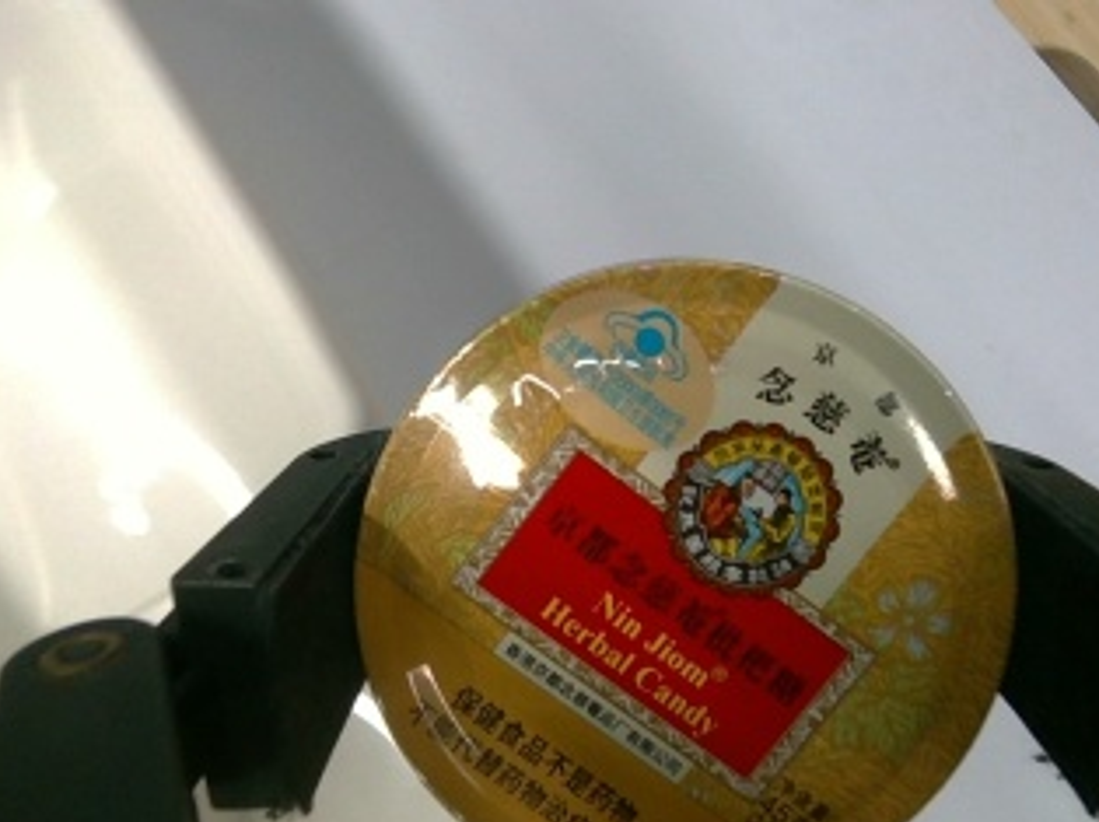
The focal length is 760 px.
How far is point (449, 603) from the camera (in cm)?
6.9
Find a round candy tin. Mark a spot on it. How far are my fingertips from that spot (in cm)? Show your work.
Where the fingertips would meet: pixel (650, 463), depth ≈ 11.2 cm
Round candy tin: pixel (687, 540), depth ≈ 6.8 cm
Ahead = object depth − fingertip depth = 6.8 − 11.2 = -4.4 cm
Right of the fingertips ≈ 0.0 cm
Down from the fingertips ≈ 0.4 cm
Distance = √(ahead² + right² + down²) = √((-4.4)² + 0.0² + 0.4²) = 4.4 cm
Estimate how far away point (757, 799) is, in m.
0.07
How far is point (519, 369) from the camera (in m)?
0.07
